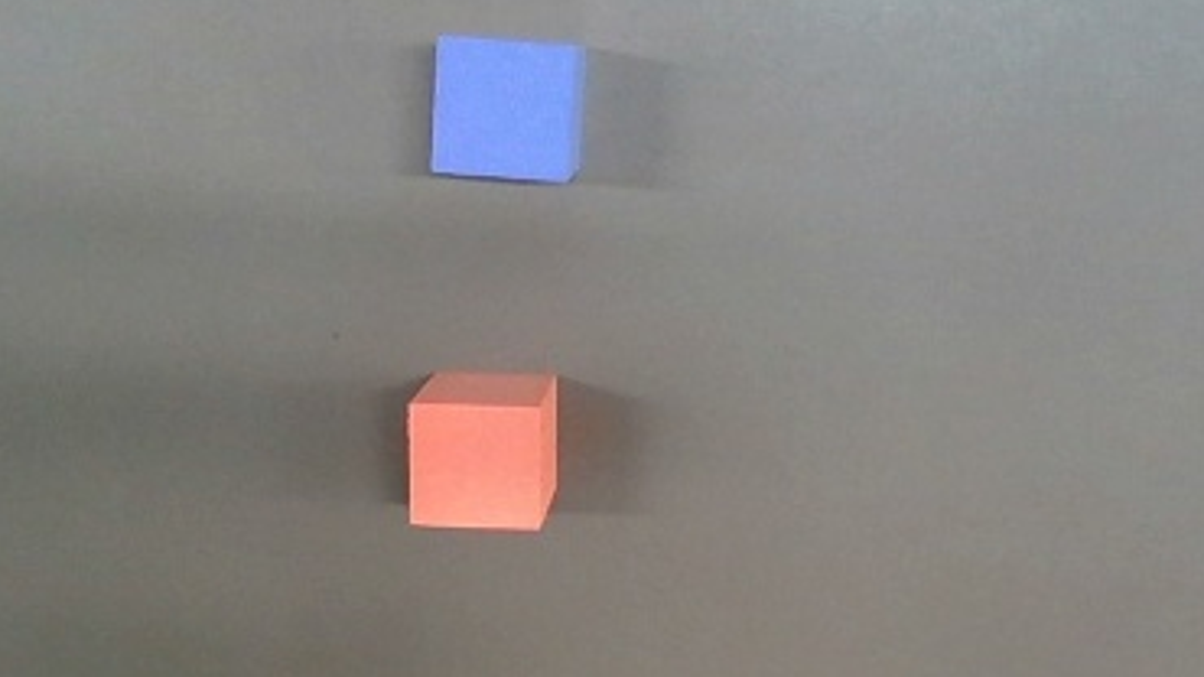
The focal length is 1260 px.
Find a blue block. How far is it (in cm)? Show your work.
Location: (506, 115)
Opposite edges: (433, 104), (579, 114)
Apparent size = sqrt((579 - 433)^2 + (114 - 104)^2) = 146 px
Real size: about 6.5 cm
Distance = focal length * real size / apparent size = 1260 * 6.5 / 146 = 56.1 cm
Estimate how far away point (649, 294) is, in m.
0.633
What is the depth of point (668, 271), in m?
0.631
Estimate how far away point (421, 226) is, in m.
0.629
